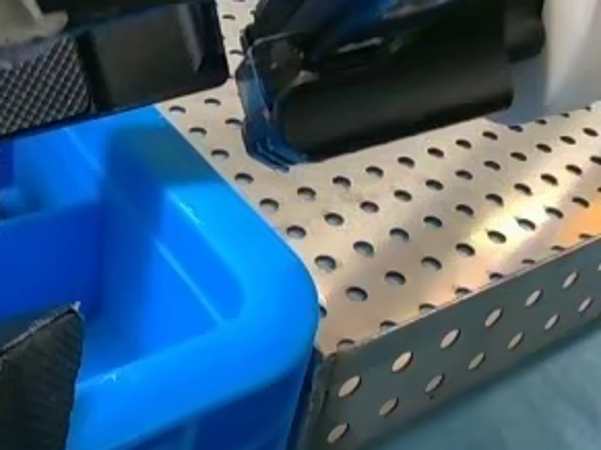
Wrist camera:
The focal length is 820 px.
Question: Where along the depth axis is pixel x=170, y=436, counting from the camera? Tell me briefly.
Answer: Around 4.6 inches.

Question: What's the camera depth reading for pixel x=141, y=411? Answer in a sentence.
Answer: It's about 4.5 inches away.

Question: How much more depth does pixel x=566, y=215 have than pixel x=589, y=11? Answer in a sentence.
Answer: It's 7.8 inches deeper.

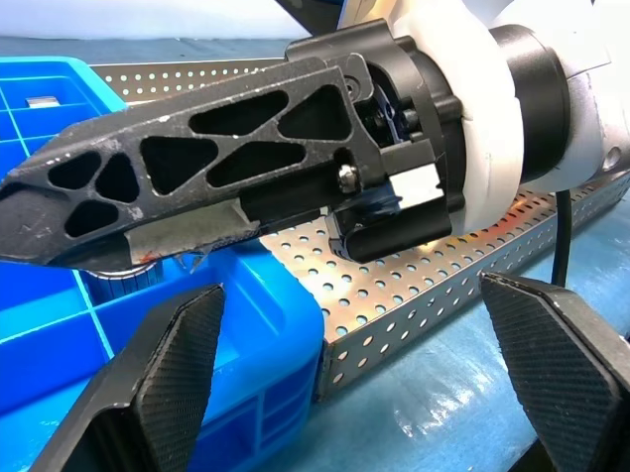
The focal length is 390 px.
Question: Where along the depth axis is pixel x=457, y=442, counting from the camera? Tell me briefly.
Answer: Around 6.8 inches.

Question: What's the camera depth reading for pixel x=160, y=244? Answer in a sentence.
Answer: It's about 2.9 inches away.

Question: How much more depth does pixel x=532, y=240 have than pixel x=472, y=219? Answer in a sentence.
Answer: It's 6.5 inches deeper.

